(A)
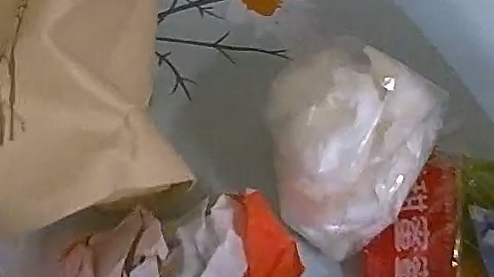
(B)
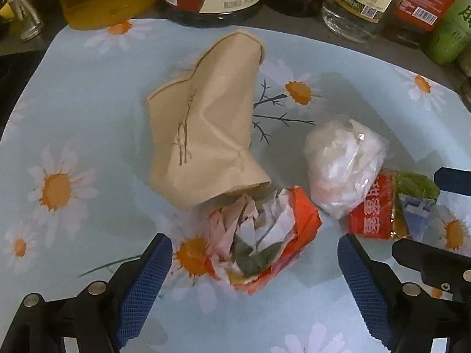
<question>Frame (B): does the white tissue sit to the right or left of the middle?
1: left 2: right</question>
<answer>2</answer>
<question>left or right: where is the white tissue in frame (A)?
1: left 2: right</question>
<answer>2</answer>
